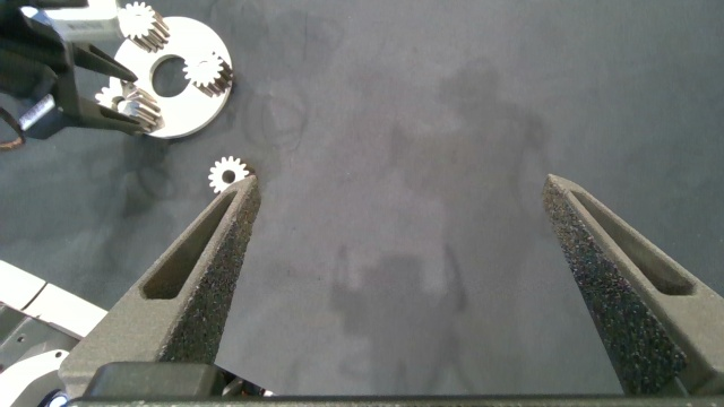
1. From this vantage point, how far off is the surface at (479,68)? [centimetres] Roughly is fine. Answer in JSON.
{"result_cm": 39}
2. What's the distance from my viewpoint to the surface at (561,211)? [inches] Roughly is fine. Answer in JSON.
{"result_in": 5}
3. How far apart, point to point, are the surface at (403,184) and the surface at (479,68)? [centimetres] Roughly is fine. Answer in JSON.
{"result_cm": 15}
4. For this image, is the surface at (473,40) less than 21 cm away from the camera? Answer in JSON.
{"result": false}
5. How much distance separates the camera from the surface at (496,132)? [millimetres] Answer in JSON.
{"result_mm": 381}
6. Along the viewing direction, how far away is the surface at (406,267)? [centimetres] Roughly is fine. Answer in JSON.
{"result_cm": 37}
